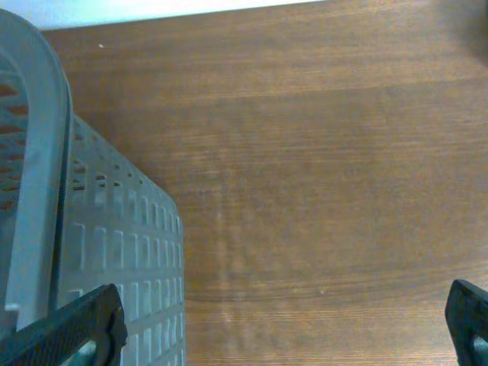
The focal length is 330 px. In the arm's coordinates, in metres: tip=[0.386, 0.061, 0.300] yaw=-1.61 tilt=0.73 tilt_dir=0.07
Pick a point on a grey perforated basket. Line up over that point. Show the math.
Grey perforated basket: at (63, 233)
Where the gripper would land: (311, 280)
Offset right in the image: about -0.102 m
Offset up in the image: about 0.024 m
Image right, in the arm's axes = (cos(yaw), sin(yaw)) = (cos(-1.61), sin(-1.61)) = (-0.039, -0.999)
Image up, in the arm's axes = (-sin(yaw), cos(yaw)) = (0.999, -0.039)
Move = offset right * image right + offset up * image up = -0.102 * (-0.039, -0.999) + 0.024 * (0.999, -0.039) = (0.028, 0.101) m
Goal = tip + move = (0.386, 0.061) + (0.028, 0.101) = (0.414, 0.162) m
Distance to move = sqrt(0.028^2 + 0.101^2) = 0.105 m
Lined up before the move (within 0.02 m)? 0.105 >= 0.02, so no
